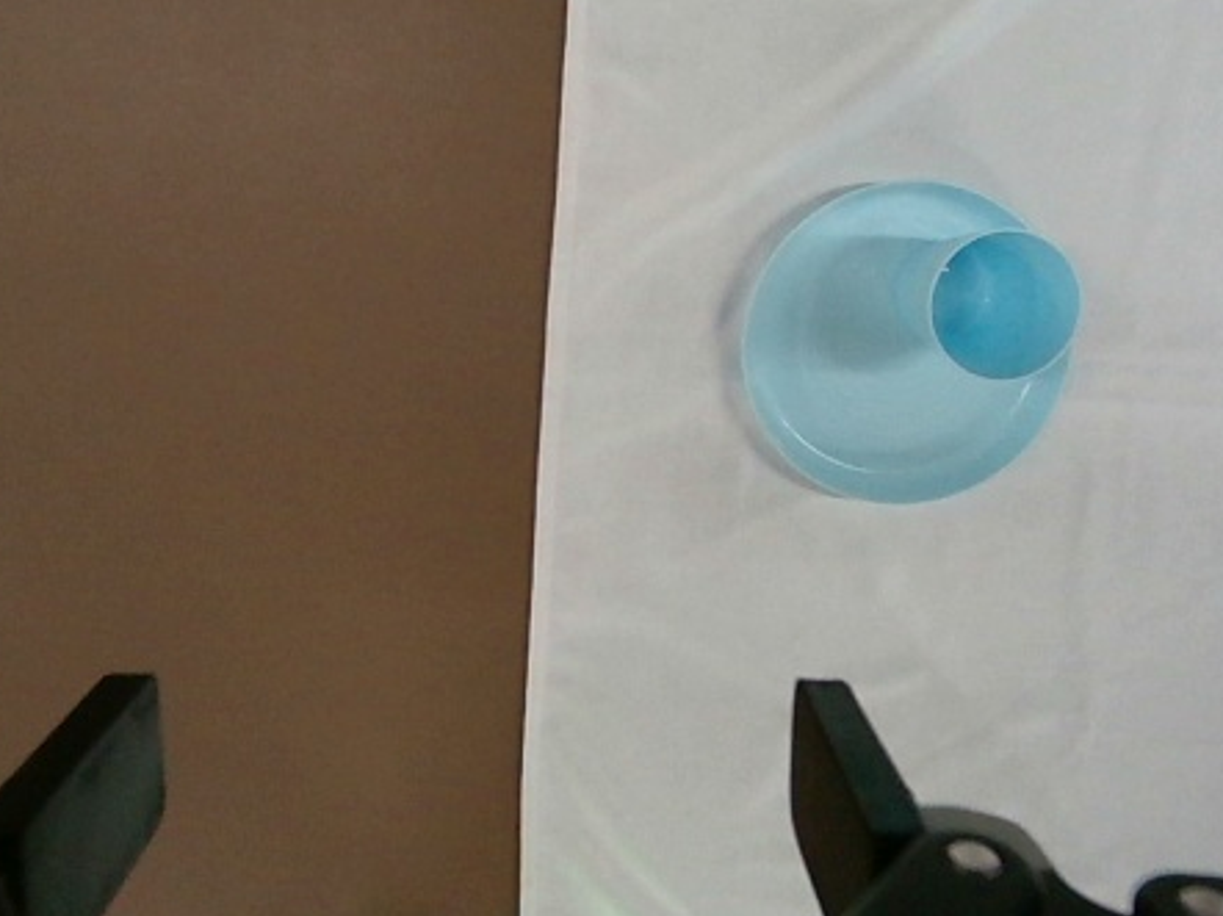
The cup has a depth from the camera of 56.3 centimetres.
The cup is roughly 10.3 centimetres across.
Measured in 3D, the distance from the cup at pixel [1003, 303] to the blue plate at pixel [834, 402] is 10.9 centimetres.
